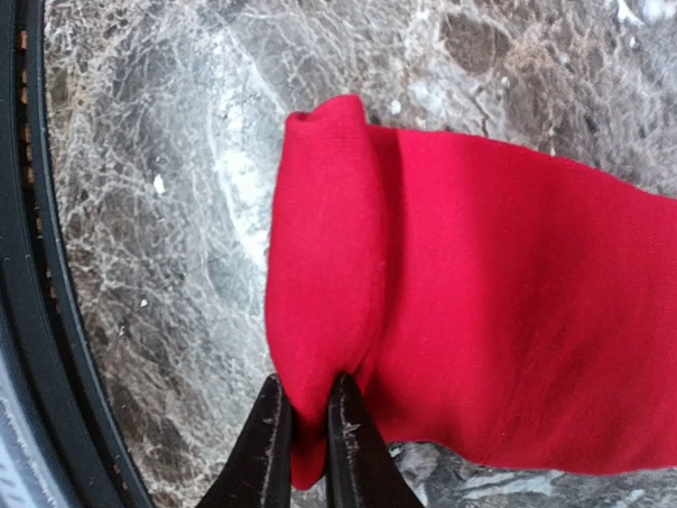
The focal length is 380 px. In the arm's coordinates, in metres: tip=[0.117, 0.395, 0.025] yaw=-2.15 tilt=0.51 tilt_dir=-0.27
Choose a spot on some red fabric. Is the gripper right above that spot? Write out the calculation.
Red fabric: pixel (489, 282)
Going straight down, the gripper lands at: (312, 397)
Gap right in the picture ≈ 0.038 m
Gap up in the picture ≈ 0.025 m
Picture right, in the arm's axes = (cos(yaw), sin(yaw)) = (cos(-2.15), sin(-2.15)) = (-0.547, -0.837)
Picture up, in the arm's axes = (-sin(yaw), cos(yaw)) = (0.837, -0.547)
Move = gap right × picture right + gap up × picture up = 0.038 × (-0.547, -0.837) + 0.025 × (0.837, -0.547) = (0.000, -0.045) m
Target = tip + move = (0.117, 0.395) + (0.000, -0.045) = (0.117, 0.350) m
Distance to move = √(0.000² + (-0.045)²) = 0.045 m
Lined up (within 0.02 m)? 0.045 ≥ 0.02, so no
